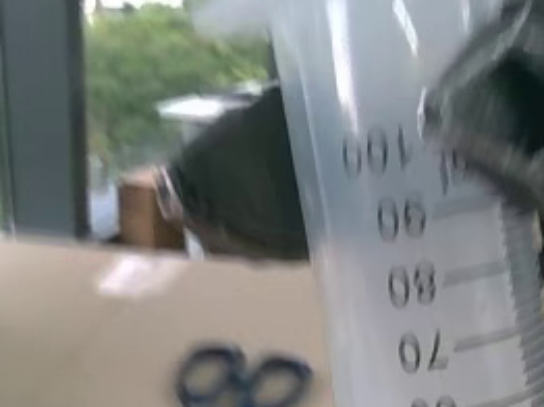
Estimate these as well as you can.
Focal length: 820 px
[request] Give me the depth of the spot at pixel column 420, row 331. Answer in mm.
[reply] approximately 146 millimeters
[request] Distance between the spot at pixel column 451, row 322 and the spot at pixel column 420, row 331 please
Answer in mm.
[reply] approximately 5 millimeters
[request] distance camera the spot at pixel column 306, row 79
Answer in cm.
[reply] approximately 15 centimeters
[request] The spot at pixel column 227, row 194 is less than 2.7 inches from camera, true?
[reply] no
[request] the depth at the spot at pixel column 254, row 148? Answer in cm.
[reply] approximately 16 centimeters
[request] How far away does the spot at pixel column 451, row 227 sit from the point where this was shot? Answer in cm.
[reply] approximately 14 centimeters
